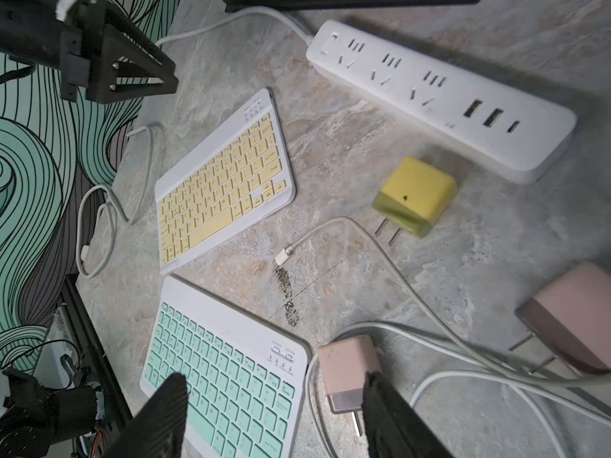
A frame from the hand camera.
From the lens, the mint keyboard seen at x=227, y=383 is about 311mm away.
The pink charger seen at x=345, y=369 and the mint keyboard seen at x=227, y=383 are 153mm apart.
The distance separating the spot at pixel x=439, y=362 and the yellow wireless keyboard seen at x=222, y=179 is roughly 288mm.
